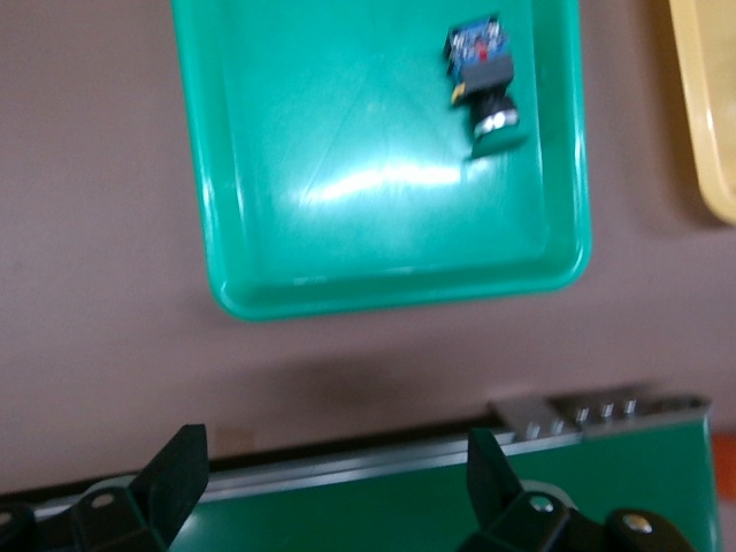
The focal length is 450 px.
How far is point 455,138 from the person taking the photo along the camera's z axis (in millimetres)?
305

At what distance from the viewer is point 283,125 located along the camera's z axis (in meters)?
0.30

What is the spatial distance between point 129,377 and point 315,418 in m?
0.14

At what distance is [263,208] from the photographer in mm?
309

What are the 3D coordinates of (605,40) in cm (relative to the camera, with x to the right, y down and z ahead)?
(15.8, -16.0, 29.7)

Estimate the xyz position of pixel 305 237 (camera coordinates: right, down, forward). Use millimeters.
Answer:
(-46, -28, 311)

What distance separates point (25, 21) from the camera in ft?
0.98

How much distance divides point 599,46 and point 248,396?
0.34m

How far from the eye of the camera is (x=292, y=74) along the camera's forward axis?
0.30 m

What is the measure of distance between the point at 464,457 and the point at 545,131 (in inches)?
8.58

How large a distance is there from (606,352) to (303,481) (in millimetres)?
227

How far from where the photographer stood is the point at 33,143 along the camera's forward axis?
307mm

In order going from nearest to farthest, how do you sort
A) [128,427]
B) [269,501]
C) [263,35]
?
[269,501]
[263,35]
[128,427]

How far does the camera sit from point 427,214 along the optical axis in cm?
30.9

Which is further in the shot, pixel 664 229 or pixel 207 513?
pixel 664 229

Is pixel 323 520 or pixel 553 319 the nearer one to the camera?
pixel 323 520

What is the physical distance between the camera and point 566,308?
0.32 m

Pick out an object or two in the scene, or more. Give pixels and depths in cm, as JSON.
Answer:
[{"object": "yellow tray", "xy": [707, 115], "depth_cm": 27.8}, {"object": "green tray", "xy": [392, 292], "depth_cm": 29.7}, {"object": "long dark green conveyor belt", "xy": [401, 506], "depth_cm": 25.9}]
